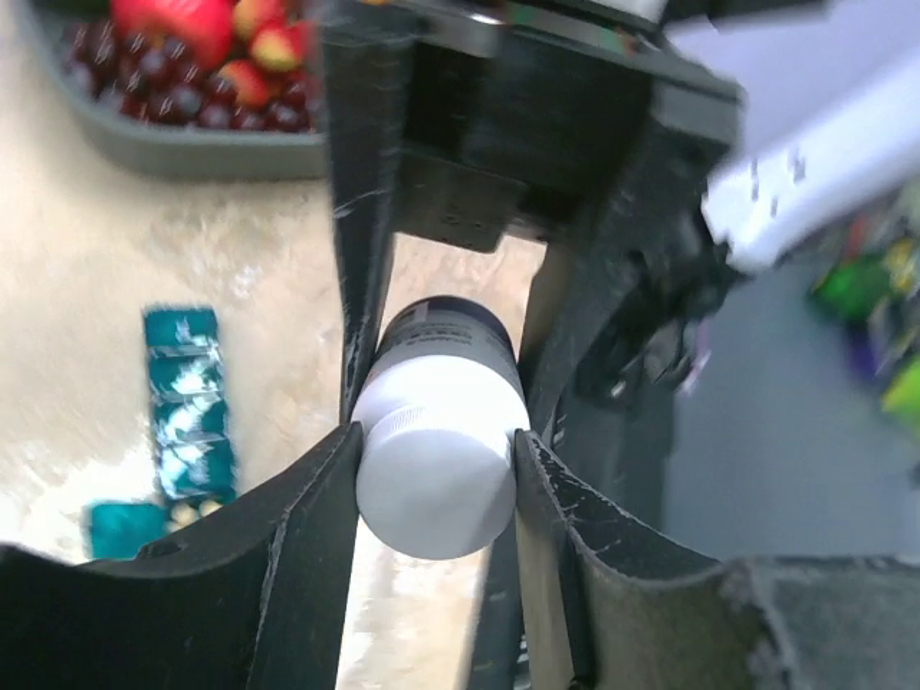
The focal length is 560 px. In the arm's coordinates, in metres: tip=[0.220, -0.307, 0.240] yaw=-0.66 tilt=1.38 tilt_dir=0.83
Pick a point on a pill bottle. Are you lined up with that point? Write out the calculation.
Pill bottle: at (439, 408)
Spot straight below the gripper: (438, 442)
Error right in the image ≈ -0.007 m
Error up in the image ≈ 0.001 m
Image right, in the arm's axes = (cos(yaw), sin(yaw)) = (cos(-0.66), sin(-0.66)) = (0.790, -0.613)
Image up, in the arm's axes = (-sin(yaw), cos(yaw)) = (0.613, 0.790)
Move = error right × image right + error up × image up = -0.007 × (0.790, -0.613) + 0.001 × (0.613, 0.790) = (-0.005, 0.005) m
New position = tip + move = (0.220, -0.307) + (-0.005, 0.005) = (0.215, -0.302) m
Distance to move = √((-0.005)² + 0.005²) = 0.007 m
Lined up (within 0.02 m)? 0.007 < 0.02, so yes
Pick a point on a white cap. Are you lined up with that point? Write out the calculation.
White cap: at (436, 475)
Spot straight below the gripper: (438, 442)
Error right in the image ≈ -0.005 m
Error up in the image ≈ -0.013 m
Image right, in the arm's axes = (cos(yaw), sin(yaw)) = (cos(-0.66), sin(-0.66)) = (0.790, -0.613)
Image up, in the arm's axes = (-sin(yaw), cos(yaw)) = (0.613, 0.790)
Move = error right × image right + error up × image up = -0.005 × (0.790, -0.613) + (-0.013) × (0.613, 0.790) = (-0.012, -0.007) m
New position = tip + move = (0.220, -0.307) + (-0.012, -0.007) = (0.208, -0.314) m
Distance to move = √((-0.012)² + (-0.007)²) = 0.014 m
Lined up (within 0.02 m)? 0.014 < 0.02, so yes
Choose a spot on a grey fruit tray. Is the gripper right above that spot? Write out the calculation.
Grey fruit tray: at (151, 150)
Spot straight below the gripper: (438, 442)
Error right in the image ≈ -0.138 m
Error up in the image ≈ 0.232 m
Image right, in the arm's axes = (cos(yaw), sin(yaw)) = (cos(-0.66), sin(-0.66)) = (0.790, -0.613)
Image up, in the arm's axes = (-sin(yaw), cos(yaw)) = (0.613, 0.790)
Move = error right × image right + error up × image up = -0.138 × (0.790, -0.613) + 0.232 × (0.613, 0.790) = (0.033, 0.268) m
New position = tip + move = (0.220, -0.307) + (0.033, 0.268) = (0.253, -0.039) m
Distance to move = √(0.033² + 0.268²) = 0.270 m
Lined up (within 0.02 m)? 0.270 ≥ 0.02, so no
